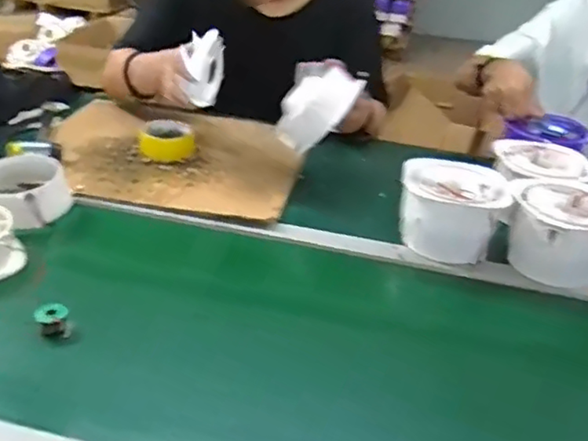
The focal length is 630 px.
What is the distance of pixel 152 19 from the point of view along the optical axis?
1205mm

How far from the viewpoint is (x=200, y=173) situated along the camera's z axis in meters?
1.016

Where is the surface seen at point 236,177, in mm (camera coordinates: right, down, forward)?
(-94, -70, 1022)

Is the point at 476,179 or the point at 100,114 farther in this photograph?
the point at 100,114

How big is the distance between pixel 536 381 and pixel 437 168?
0.304 m

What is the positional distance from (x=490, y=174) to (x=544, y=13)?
0.610m

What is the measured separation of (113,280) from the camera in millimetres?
899

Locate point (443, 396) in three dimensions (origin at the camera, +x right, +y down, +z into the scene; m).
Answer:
(0.199, 0.235, 0.842)

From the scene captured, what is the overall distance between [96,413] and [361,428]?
0.374 metres

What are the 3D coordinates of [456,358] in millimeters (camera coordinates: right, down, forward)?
(219, 187, 851)

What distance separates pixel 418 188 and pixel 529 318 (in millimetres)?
218

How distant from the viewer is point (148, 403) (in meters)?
0.900

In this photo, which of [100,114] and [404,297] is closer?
[404,297]

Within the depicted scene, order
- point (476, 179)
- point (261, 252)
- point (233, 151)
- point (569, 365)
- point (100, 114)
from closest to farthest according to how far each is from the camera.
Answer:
point (569, 365) → point (476, 179) → point (261, 252) → point (233, 151) → point (100, 114)

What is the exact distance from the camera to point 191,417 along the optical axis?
905 mm

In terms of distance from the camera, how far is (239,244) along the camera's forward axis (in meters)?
0.949

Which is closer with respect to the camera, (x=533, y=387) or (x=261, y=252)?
(x=533, y=387)

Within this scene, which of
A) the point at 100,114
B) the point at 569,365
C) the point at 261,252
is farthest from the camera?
the point at 100,114

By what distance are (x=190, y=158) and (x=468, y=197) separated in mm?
472

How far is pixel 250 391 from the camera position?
3.019ft

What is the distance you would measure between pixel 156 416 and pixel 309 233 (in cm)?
34.6

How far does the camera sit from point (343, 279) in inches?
37.04

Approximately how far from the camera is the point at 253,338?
3.082ft
